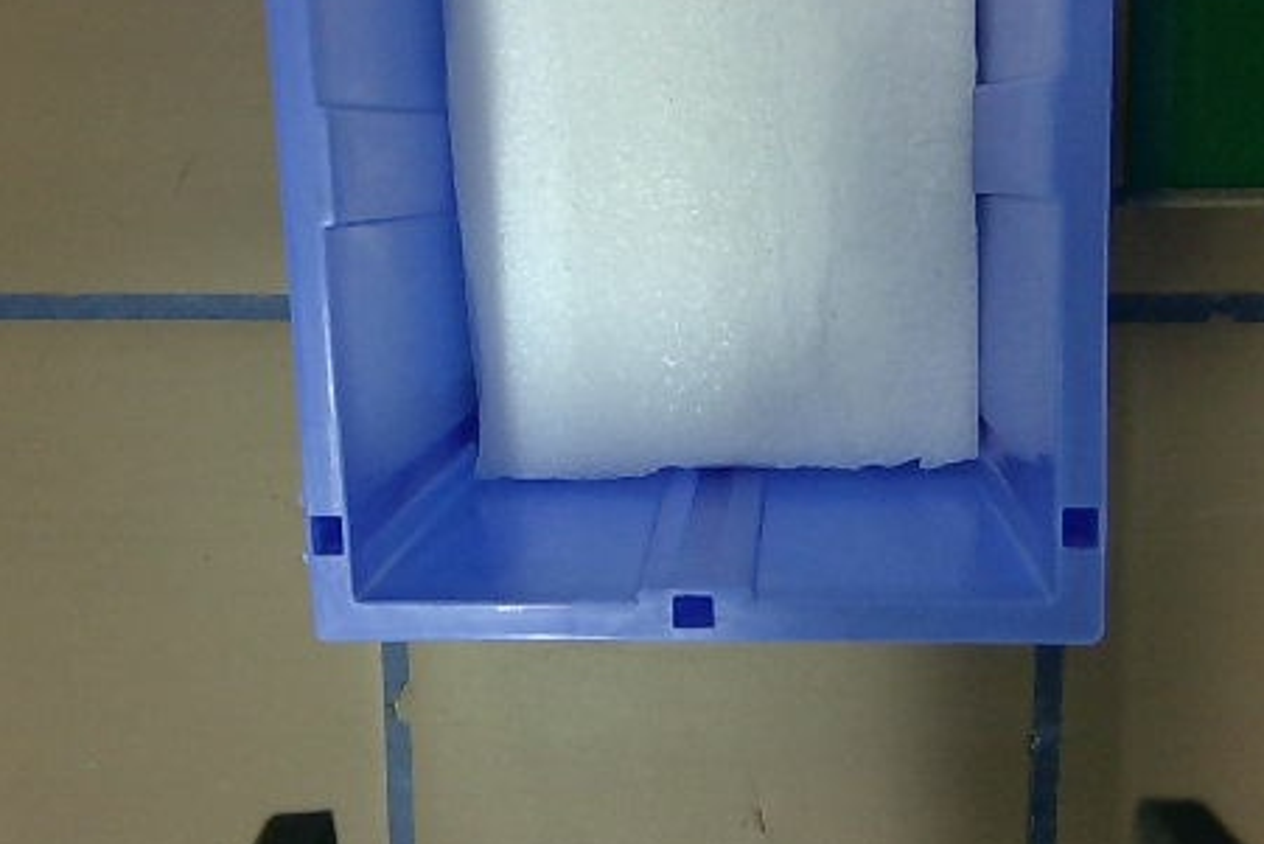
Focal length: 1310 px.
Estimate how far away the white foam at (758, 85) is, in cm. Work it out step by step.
Real size: about 16.7 cm
Endpoints: (449, 85), (971, 85)
Size in the image = 971 - 449 = 522 px
Distance from the camera = focal length * real size / size in the image = 1310 * 16.7 / 522 = 41.9 cm
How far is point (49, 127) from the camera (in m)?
0.47
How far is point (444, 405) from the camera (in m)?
0.42
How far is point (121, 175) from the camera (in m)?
0.47
